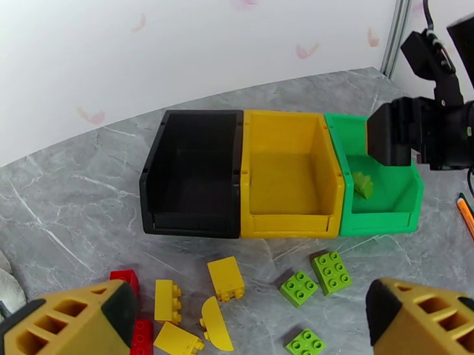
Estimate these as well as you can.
The forward distance from the fingertips along the gripper's axis to the black bin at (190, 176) is 299 millimetres.
Along the tool axis, the yellow container at (291, 178) sits beyond the tool tip by 297 millimetres.
Compared with the fingertips, the black bin sits off to the side by 94 millimetres left.
Between the green container at (396, 214) and the light green lego at (331, 272), the end effector is closest to the light green lego.
The left/right displacement of the yellow container at (291, 178) relative to the tool tip is 59 millimetres right.
